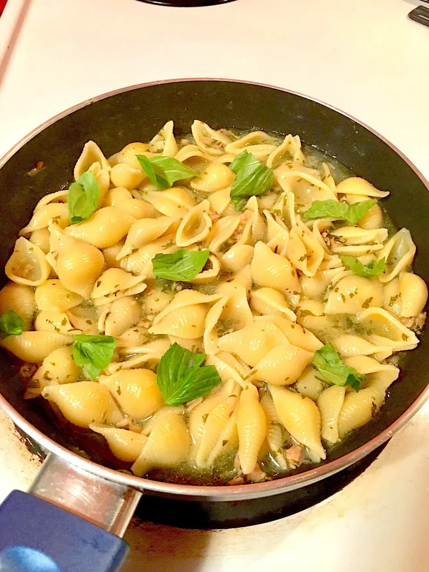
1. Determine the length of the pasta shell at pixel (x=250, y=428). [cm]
4.3 cm
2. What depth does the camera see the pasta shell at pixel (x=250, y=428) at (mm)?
346 mm
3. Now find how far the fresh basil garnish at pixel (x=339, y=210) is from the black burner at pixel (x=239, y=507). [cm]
18.0 cm
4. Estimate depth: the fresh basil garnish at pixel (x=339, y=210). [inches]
17.0 in
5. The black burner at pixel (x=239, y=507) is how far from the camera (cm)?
36.0 cm
